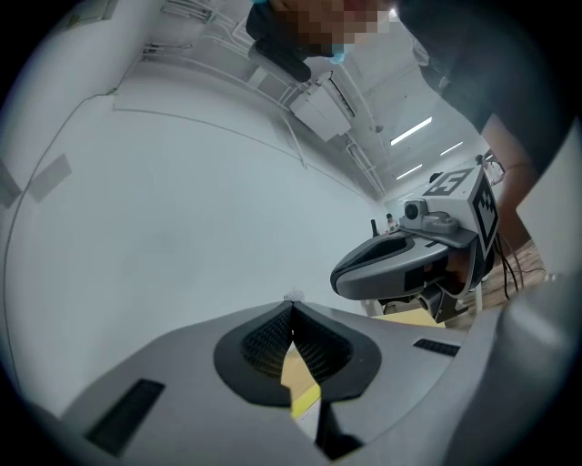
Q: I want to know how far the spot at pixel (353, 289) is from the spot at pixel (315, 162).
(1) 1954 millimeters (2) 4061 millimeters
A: 1
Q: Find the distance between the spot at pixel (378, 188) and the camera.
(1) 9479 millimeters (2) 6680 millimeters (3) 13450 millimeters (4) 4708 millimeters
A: 4
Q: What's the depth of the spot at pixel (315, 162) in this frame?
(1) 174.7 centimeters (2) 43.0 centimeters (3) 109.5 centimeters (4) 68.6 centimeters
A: 1
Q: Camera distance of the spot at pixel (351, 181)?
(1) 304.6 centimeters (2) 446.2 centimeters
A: 1
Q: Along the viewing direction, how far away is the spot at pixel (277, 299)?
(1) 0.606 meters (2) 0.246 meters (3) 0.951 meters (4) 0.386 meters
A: 1
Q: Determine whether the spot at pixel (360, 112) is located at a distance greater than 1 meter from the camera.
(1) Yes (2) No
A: 1
